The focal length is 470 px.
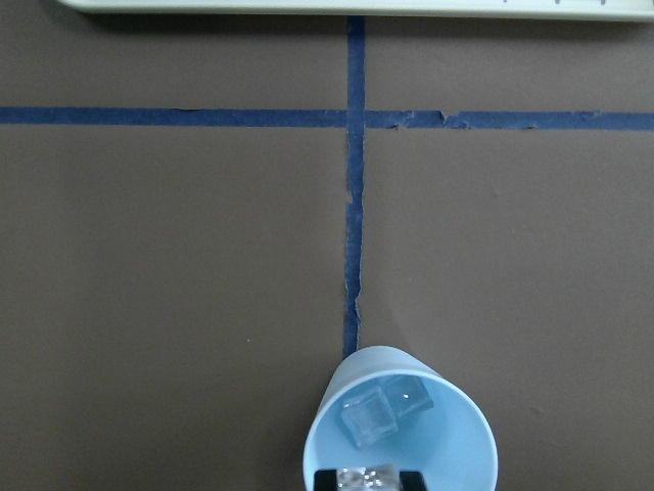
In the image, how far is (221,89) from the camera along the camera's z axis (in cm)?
26.6

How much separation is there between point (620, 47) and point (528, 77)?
0.176 ft

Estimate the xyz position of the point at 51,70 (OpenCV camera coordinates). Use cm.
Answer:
(-15.7, -9.9, 26.8)

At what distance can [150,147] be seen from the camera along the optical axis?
26.8 cm

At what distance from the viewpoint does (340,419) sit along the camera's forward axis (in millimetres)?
258

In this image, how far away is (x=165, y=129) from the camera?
267 millimetres

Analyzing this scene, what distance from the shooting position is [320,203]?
267mm

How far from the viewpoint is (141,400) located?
10.71 inches

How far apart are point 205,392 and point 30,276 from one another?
4.77 inches

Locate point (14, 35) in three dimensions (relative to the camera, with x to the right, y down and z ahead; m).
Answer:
(-0.178, -0.119, 0.267)

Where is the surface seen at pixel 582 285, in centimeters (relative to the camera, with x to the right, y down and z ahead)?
(14.4, 2.4, 26.6)

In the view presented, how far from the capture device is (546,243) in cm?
26.6

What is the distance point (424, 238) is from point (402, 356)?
0.067 meters

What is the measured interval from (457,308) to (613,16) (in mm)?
180

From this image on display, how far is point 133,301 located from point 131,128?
98 millimetres

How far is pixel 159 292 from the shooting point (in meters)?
0.270

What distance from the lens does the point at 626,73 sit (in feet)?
0.860

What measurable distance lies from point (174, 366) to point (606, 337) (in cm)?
24.6
